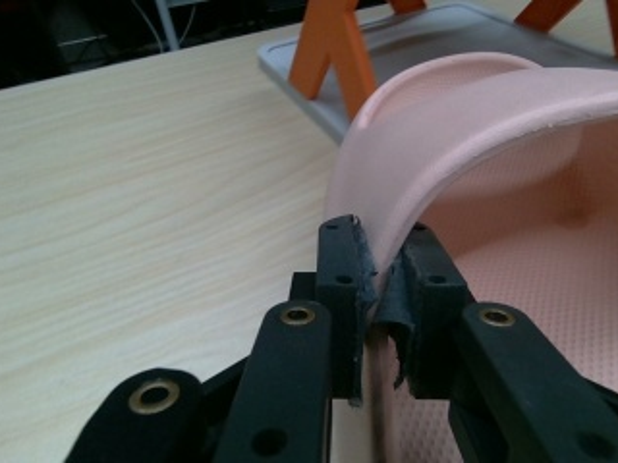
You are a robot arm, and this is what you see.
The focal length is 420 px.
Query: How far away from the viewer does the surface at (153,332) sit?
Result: Its depth is about 19.0 cm.
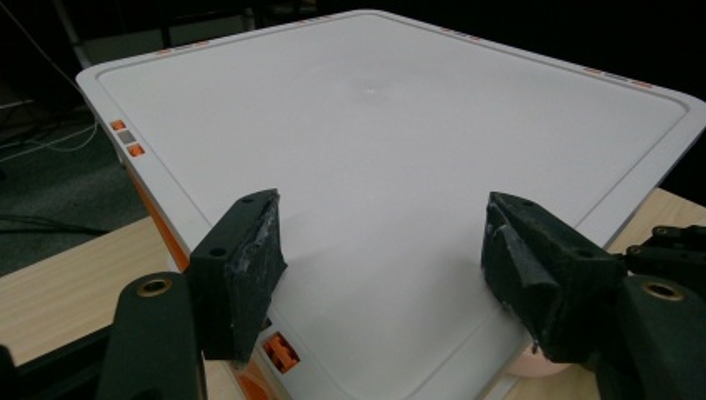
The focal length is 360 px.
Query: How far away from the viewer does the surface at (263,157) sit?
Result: Its depth is about 14.7 cm.
